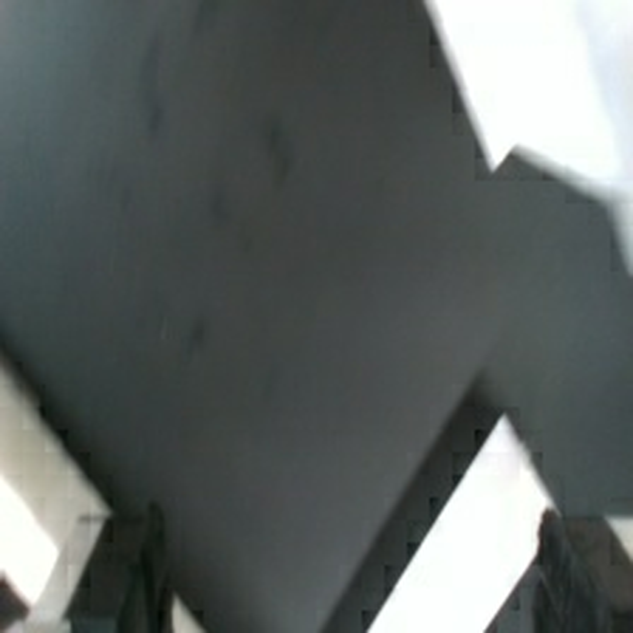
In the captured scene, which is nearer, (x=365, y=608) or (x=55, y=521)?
(x=55, y=521)

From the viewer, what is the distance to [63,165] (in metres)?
0.194

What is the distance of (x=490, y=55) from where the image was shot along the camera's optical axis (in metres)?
0.189

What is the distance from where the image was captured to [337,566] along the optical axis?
232 mm

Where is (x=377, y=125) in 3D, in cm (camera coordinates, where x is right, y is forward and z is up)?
(2.4, 19.4, 4.5)

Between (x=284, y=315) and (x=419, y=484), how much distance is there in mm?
84

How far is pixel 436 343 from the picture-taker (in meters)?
0.212

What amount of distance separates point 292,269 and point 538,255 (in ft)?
0.370

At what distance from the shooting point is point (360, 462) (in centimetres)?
22.2

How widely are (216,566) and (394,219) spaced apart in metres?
0.134

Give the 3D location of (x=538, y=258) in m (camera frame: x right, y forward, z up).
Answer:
(0.100, 0.206, 0.014)

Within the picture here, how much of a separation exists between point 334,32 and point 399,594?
0.517ft

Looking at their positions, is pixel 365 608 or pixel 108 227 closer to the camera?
pixel 108 227

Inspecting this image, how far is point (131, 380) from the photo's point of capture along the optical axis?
21.3 centimetres

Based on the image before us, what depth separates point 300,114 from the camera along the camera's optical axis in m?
0.192

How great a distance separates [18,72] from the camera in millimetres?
187

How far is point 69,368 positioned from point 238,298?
8.3 centimetres

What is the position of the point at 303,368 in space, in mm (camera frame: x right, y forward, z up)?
(-8, 213, -15)

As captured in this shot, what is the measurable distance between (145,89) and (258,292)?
6.8cm

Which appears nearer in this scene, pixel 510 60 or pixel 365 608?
pixel 510 60

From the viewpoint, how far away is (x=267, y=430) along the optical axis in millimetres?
219
